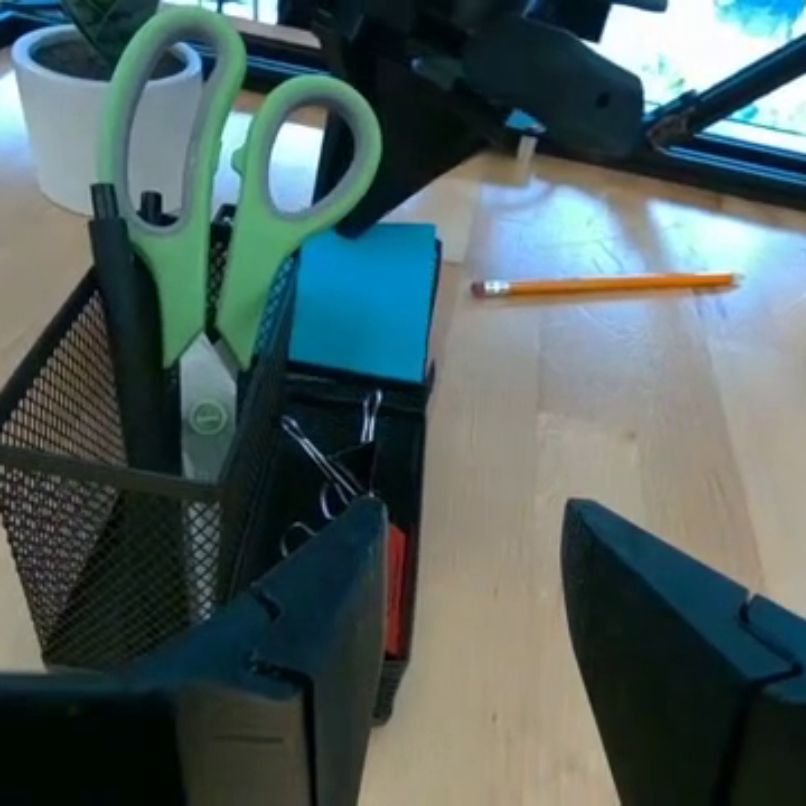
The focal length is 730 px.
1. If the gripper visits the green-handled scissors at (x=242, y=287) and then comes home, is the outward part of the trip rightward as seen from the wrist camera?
no
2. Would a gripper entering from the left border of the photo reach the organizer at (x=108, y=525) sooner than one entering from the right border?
yes
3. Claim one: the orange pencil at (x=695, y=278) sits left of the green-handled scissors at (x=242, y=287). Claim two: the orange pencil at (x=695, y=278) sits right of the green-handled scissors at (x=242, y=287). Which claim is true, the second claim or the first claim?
the second claim
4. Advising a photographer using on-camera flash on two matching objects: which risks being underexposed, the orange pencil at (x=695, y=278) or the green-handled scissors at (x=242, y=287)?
the orange pencil
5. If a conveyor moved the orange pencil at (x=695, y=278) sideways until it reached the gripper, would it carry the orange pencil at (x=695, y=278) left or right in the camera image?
left
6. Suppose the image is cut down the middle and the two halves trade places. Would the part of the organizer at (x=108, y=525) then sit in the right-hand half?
yes
